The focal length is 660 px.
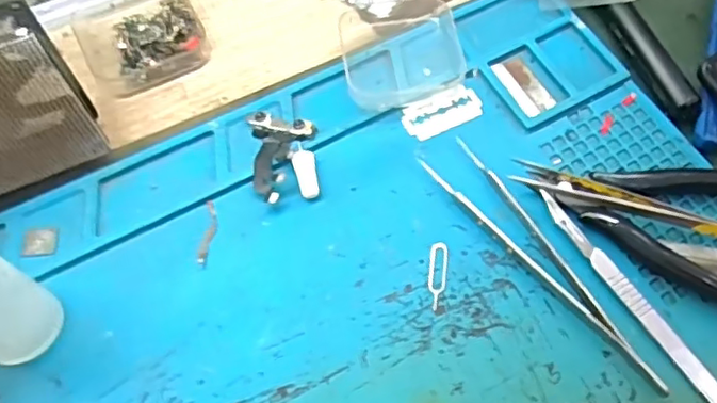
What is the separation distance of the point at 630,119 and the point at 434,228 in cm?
12.3

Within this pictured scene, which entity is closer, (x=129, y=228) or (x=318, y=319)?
(x=318, y=319)

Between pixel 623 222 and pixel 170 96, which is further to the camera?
pixel 170 96

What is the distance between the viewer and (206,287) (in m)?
0.31

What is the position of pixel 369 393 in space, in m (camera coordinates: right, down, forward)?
(0.005, 0.082, 0.286)

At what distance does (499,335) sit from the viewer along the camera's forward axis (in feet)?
0.96

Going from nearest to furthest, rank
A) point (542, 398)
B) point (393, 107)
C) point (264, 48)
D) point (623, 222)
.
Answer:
1. point (542, 398)
2. point (623, 222)
3. point (393, 107)
4. point (264, 48)

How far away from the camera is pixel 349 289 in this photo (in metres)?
0.31

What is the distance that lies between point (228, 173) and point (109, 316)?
0.08 metres

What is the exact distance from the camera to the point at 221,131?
0.35 meters

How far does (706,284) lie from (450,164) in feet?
0.44

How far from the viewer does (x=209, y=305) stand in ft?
1.01

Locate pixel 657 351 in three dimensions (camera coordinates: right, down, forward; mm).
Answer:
(133, 66, 279)

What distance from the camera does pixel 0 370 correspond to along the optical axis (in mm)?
301

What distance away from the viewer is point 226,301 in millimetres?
308

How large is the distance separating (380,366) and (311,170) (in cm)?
10.3

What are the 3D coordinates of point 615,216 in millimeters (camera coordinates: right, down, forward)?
(124, 7, 308)

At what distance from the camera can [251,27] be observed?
394 mm

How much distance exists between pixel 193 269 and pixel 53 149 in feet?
0.29

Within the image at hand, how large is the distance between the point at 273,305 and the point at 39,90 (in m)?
0.14

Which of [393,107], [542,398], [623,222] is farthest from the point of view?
[393,107]

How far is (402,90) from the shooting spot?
353 mm

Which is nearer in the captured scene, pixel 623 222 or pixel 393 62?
pixel 623 222
